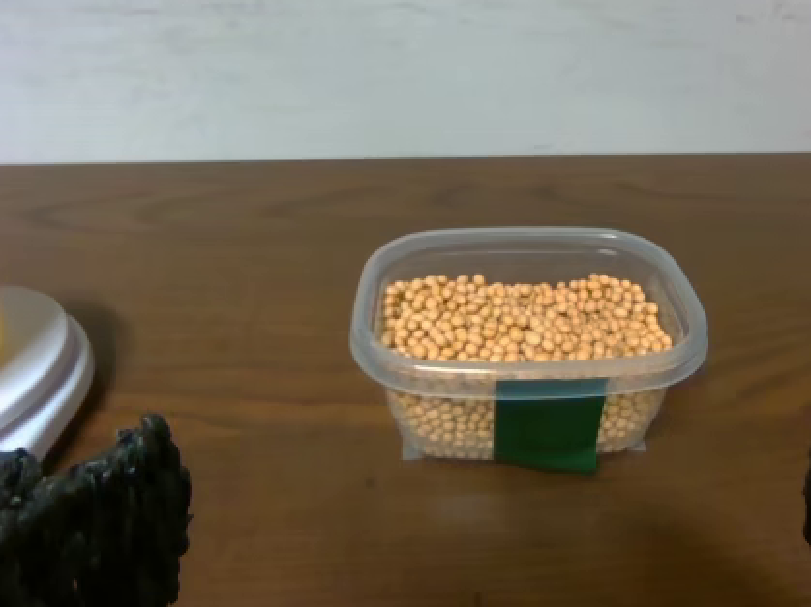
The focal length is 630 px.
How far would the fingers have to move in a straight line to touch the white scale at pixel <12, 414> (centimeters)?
28.5 cm
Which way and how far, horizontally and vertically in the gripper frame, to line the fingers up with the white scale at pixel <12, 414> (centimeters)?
21.4 cm left, then 11.2 cm down
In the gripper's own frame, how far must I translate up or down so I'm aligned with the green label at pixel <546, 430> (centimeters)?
11.0 cm down
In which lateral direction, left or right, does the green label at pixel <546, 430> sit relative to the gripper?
Right
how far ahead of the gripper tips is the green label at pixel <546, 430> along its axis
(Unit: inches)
5.7 in
